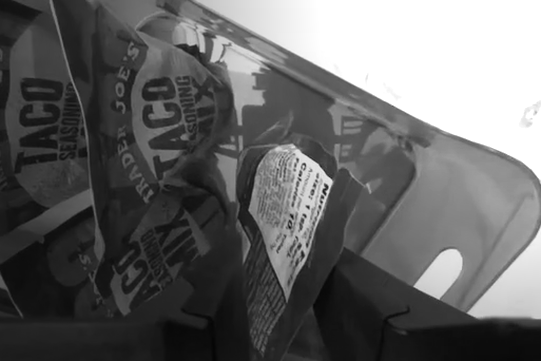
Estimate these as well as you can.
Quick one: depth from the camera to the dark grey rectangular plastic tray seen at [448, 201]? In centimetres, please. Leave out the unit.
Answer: 19.8
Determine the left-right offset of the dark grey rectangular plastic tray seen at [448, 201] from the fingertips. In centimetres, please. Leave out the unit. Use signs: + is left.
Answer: -11.1
